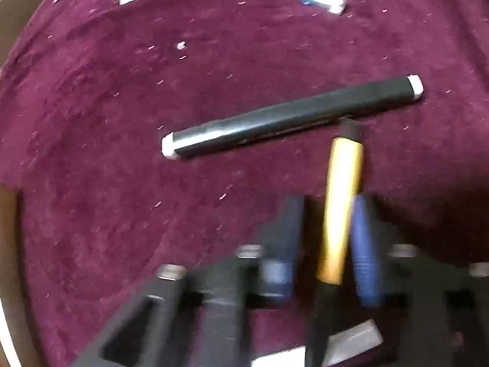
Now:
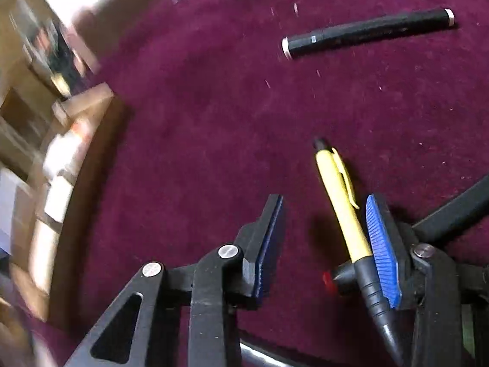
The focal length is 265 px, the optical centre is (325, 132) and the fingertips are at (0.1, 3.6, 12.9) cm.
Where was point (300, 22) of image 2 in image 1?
[187, 75]
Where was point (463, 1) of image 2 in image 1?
[425, 43]
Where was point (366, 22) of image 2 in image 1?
[287, 96]
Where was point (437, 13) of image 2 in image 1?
[397, 86]
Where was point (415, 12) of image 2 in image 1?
[364, 85]
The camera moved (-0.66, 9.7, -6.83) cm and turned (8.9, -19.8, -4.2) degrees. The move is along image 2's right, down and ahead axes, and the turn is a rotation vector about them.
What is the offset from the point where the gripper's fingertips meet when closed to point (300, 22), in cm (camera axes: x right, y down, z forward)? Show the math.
Match in image 1: (187, 75)
Lens distortion: large, but it has little effect on this depth
With the camera's turn undone = (187, 75) rotated by (-8.9, 19.8, 4.2) degrees = (293, 115)
Shift in y = 115 - 22 = 93 px
Pixels from centre = 115 - 132 = -17 px
Depth = (focal length * move down - pixels from centre * move ahead) / shift = (265 * 9.7 - (-17) * (-6.83)) / 93 = (2570.5 - 116.11) / 93 = 2454.39 / 93 = 26.4 cm
Right of the camera ≈ -2.6 cm
Down from the camera ≈ -11.6 cm
Offset = (right, down, depth) - fingertips = (-2.6, -11.6, 26.4) - (0.1, 3.6, 12.9) = (-2.7, -15.2, 13.5) cm
Between the fingers? no
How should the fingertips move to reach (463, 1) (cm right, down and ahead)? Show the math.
Match in image 1: (425, 43)
Lens distortion: too large to triangulate
Depth ≈ 21.1 cm
Right of the camera ≈ 13.6 cm
Down from the camera ≈ -12.8 cm
Offset = (right, down, depth) - fingertips = (13.6, -12.8, 21.1) - (0.1, 3.6, 12.9) = (13.5, -16.4, 8.2) cm
Between the fingers? no
